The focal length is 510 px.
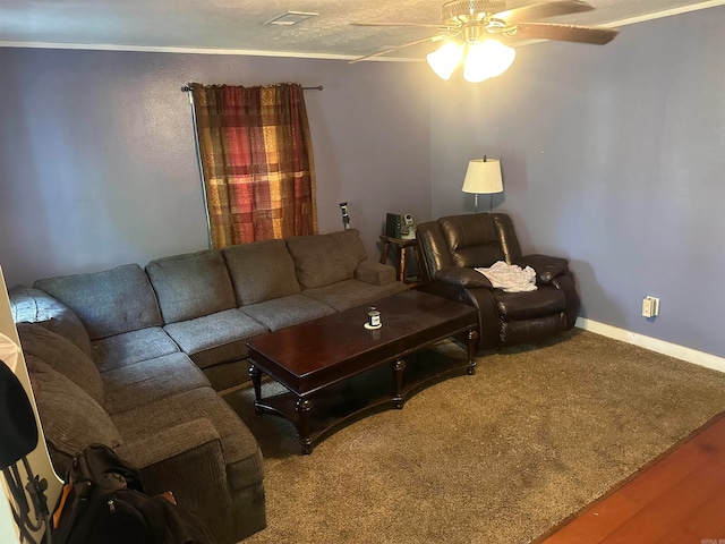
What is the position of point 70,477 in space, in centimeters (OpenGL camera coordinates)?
(-87, -61, -152)

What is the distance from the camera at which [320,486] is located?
8.07 feet

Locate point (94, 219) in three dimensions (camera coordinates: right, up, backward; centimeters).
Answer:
(-189, 37, -359)

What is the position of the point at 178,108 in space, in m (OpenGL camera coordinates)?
(-1.37, 1.21, -3.77)

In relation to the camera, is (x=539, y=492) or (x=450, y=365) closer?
(x=539, y=492)

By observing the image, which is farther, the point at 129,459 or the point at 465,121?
the point at 465,121

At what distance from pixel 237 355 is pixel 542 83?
10.4 feet

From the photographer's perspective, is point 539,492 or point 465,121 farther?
point 465,121

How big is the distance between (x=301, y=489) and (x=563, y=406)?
1626 millimetres

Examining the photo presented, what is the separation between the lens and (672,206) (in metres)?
3.46

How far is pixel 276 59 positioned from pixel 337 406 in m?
2.79

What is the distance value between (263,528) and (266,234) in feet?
8.42

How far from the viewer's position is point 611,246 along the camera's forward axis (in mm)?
3865

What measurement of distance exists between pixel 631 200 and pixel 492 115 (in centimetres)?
146

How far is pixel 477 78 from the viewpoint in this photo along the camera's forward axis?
7.26 ft

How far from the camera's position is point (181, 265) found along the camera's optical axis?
3703 millimetres

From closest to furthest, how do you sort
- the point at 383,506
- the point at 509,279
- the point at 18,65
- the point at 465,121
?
the point at 383,506, the point at 18,65, the point at 509,279, the point at 465,121

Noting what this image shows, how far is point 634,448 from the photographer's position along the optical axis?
2631mm

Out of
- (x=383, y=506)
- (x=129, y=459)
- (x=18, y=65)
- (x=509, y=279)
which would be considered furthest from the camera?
(x=509, y=279)

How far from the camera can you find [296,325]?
11.0ft

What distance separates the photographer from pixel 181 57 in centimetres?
370

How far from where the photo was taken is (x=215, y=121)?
3.87 meters

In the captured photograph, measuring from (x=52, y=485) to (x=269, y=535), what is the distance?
0.96 meters
